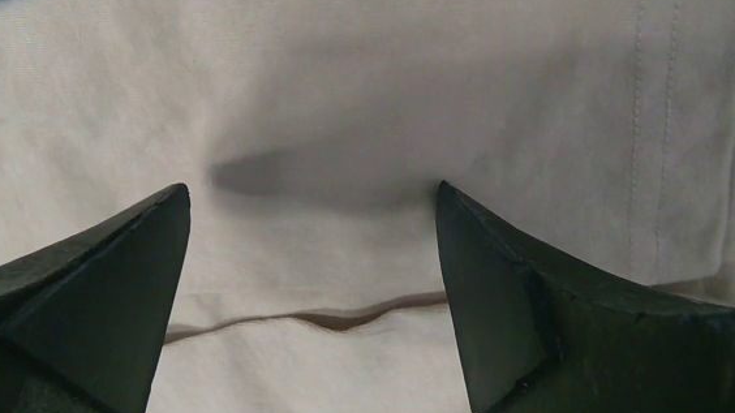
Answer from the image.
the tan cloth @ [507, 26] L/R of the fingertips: Right
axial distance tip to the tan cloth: 2.1 cm
